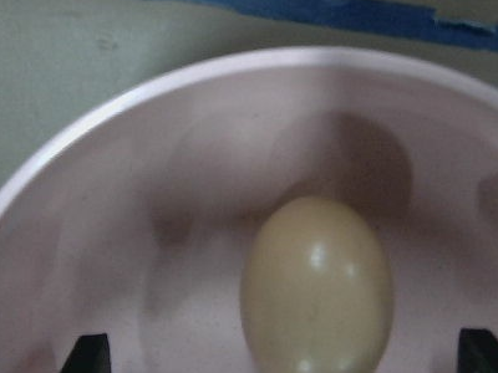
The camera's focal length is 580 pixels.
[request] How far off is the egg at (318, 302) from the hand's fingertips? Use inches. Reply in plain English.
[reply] The egg at (318, 302) sits 0.9 in from the gripper's fingertips.
